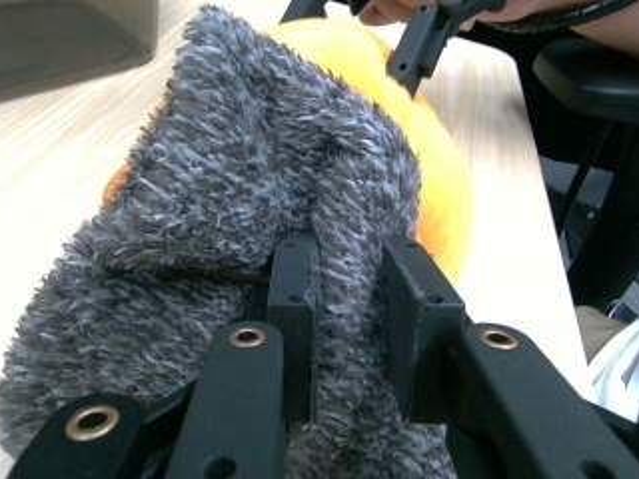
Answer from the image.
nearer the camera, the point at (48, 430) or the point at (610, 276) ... The point at (48, 430).
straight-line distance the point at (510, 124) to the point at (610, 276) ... 238 millimeters.
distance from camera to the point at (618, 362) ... 308 millimeters.
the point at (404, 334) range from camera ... 81 millimeters.
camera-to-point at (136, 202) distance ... 82 millimeters.
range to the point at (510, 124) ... 348 millimeters.
